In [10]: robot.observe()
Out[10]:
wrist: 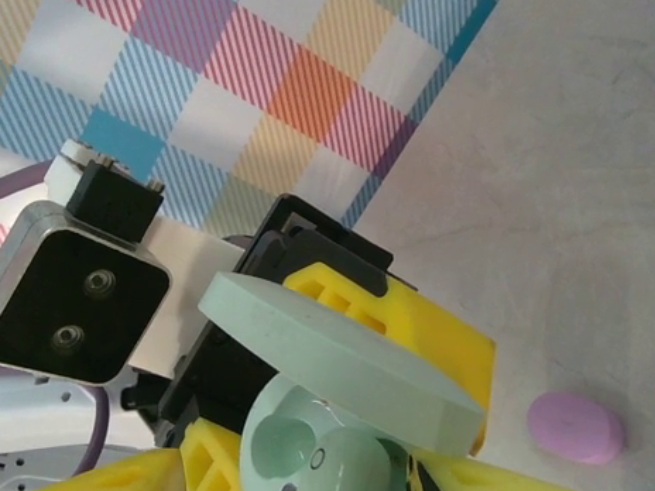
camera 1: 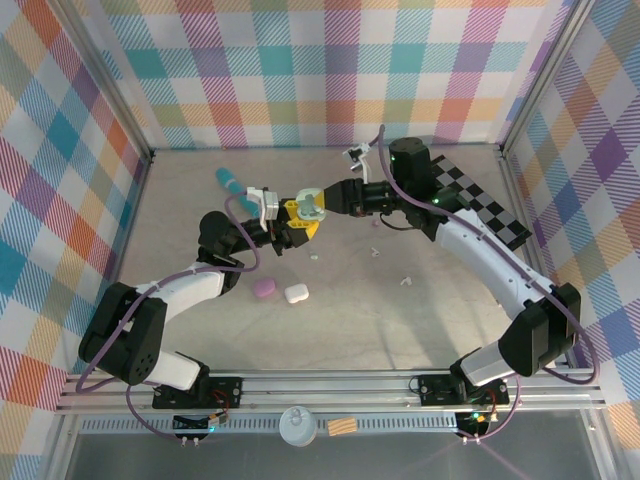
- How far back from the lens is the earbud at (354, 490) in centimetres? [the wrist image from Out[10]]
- Maybe 9.5 cm.
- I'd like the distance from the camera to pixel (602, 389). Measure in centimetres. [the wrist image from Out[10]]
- I'd estimate 39.1 cm.
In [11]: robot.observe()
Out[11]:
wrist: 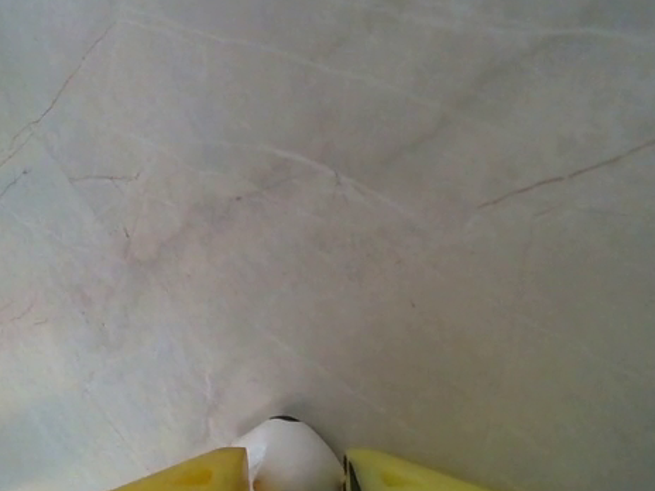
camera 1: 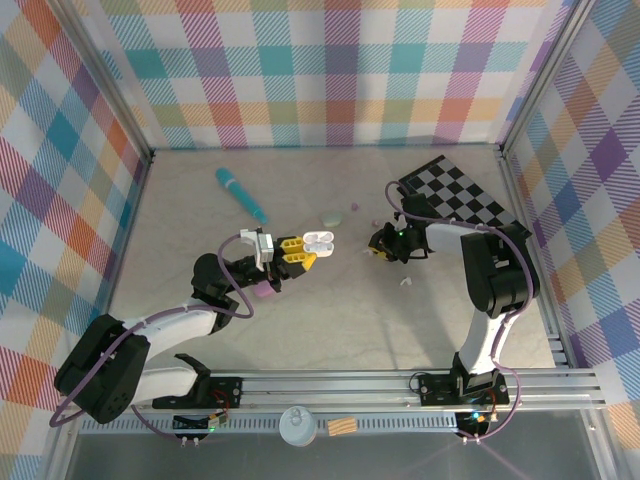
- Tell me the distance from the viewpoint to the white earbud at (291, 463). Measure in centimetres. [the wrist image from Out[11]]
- Around 9.3 cm.
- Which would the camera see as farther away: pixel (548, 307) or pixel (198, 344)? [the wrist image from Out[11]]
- Probably pixel (198, 344).
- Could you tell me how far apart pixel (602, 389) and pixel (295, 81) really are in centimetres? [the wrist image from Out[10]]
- Roughly 47.0 cm.
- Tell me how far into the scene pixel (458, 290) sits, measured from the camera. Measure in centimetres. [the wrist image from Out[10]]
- It's 53.5 cm away.
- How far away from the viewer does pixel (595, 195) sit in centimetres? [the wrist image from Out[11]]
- I'd estimate 6.1 cm.
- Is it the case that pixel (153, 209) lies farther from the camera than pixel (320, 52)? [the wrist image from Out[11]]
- Yes.
